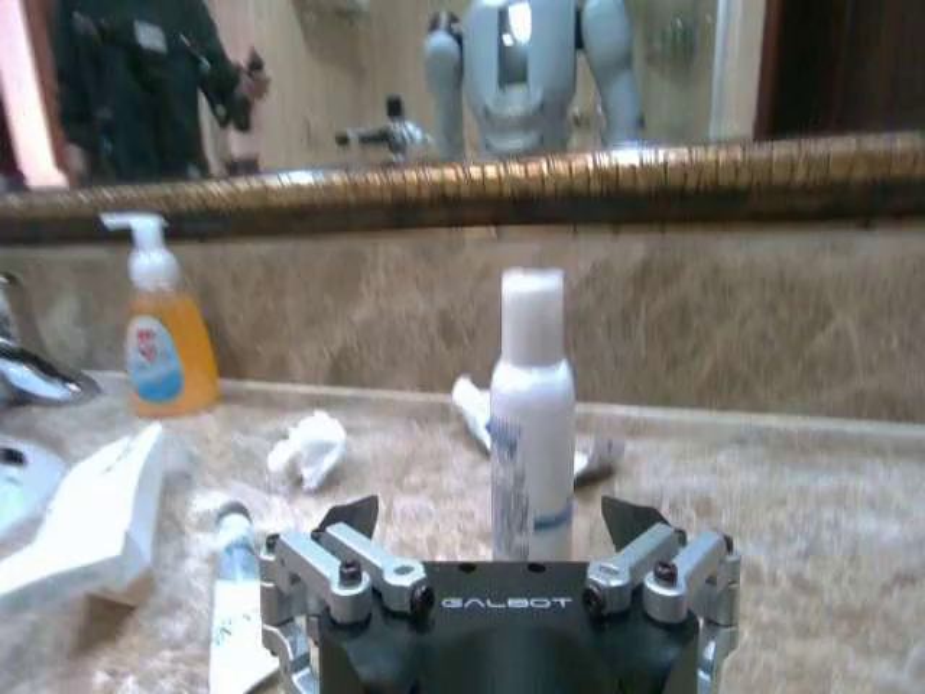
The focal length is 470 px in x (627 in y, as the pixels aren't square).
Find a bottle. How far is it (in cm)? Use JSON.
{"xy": [531, 427], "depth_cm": 20.0}
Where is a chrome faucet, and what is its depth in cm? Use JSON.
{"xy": [33, 379], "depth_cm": 53.4}
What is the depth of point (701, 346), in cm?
42.7
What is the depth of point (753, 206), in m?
0.393
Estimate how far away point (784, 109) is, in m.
1.351
